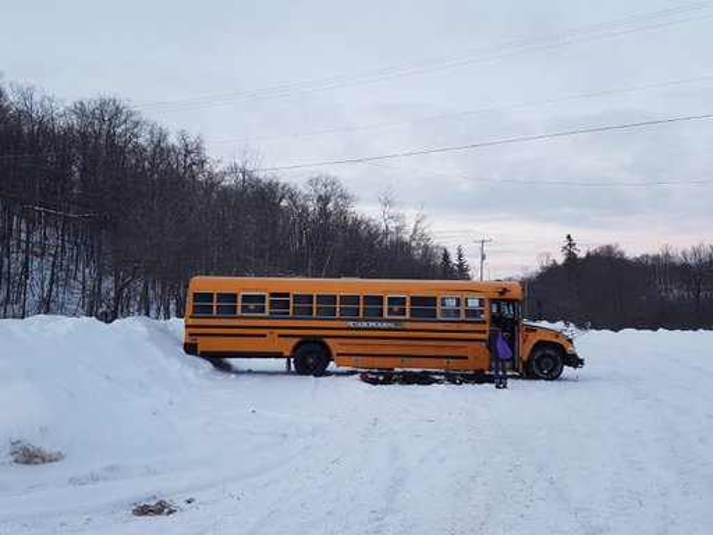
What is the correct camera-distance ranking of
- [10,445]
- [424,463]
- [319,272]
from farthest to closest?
1. [319,272]
2. [424,463]
3. [10,445]

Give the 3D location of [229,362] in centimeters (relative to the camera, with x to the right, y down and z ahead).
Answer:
(-420, 315, 2289)

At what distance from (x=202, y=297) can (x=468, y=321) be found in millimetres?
7864

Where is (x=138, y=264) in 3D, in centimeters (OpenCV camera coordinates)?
(-1227, -19, 3886)

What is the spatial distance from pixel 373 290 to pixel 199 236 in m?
24.1

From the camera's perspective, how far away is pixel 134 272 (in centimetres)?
3854

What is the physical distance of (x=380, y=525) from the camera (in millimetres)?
6167

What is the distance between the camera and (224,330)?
20.3 metres

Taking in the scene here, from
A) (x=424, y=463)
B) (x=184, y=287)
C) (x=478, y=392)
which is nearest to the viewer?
(x=424, y=463)

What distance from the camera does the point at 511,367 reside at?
20.6 m

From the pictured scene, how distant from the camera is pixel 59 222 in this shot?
56523 millimetres

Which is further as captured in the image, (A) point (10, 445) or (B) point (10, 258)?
(B) point (10, 258)

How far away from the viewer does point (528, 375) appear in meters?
20.6

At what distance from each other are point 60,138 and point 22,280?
1542 cm

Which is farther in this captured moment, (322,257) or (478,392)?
(322,257)

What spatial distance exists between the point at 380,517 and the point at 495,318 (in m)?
14.7

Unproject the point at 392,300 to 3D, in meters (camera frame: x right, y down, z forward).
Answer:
(1.05, 0.97, 20.77)

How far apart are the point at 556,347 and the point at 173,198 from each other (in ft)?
116

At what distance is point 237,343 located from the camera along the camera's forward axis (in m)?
20.4

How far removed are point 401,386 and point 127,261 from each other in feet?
86.5

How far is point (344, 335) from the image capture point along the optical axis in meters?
20.6

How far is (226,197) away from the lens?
48629 millimetres

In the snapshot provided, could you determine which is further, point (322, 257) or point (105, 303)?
point (322, 257)
